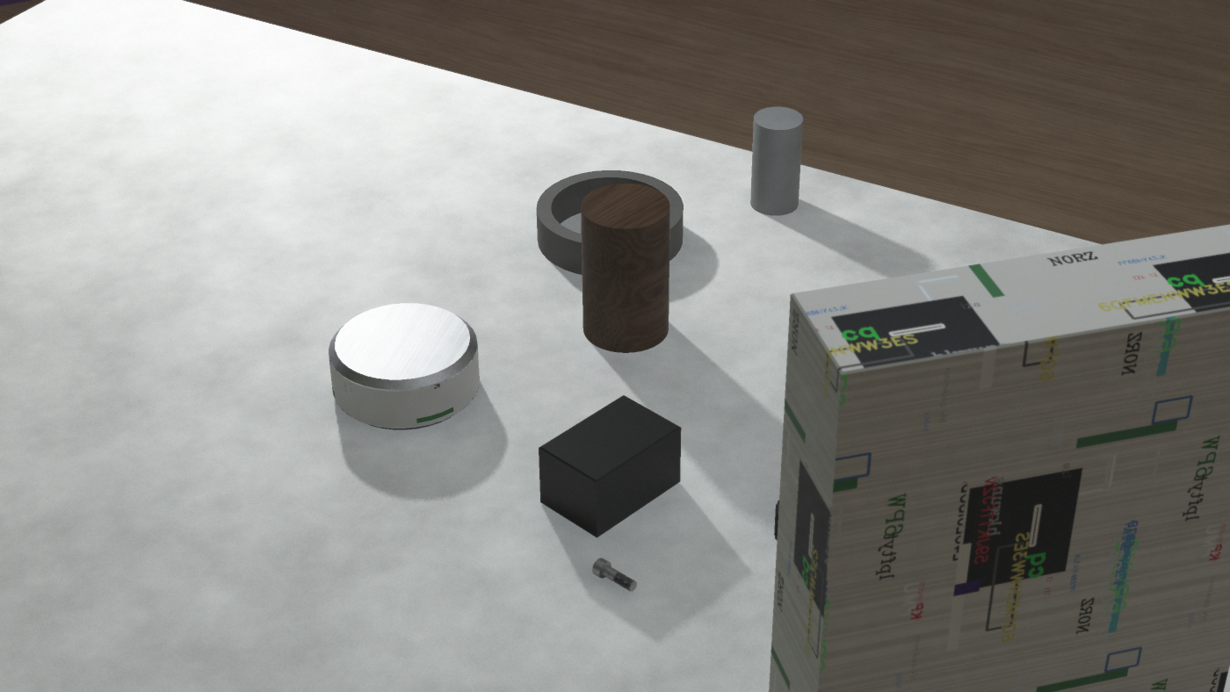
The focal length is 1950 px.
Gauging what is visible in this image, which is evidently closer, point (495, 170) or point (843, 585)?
point (843, 585)

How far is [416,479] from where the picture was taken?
1064 mm

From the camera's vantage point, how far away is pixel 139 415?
1.114 metres

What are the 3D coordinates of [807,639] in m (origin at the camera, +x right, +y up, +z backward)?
(0.074, -0.113, -0.750)

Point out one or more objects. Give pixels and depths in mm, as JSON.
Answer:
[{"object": "box", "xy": [610, 465], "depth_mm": 1011}, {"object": "bolt", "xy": [612, 574], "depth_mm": 989}]

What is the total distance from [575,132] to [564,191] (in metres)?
0.123

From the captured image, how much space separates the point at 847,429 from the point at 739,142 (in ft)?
7.759

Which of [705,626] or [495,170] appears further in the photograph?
[495,170]

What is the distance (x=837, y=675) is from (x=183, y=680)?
0.353 m

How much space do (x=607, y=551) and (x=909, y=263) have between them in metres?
0.338

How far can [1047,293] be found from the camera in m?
0.702

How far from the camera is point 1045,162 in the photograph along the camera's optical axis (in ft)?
9.701

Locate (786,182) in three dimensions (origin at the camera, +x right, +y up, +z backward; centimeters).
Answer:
(11.3, 10.8, -127.8)

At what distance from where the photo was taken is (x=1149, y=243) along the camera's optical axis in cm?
72.9

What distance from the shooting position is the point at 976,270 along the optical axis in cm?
71.5

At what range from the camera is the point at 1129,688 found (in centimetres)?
79.7

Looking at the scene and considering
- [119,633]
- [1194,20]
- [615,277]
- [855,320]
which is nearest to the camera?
[855,320]

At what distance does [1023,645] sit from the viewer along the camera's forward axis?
765 mm
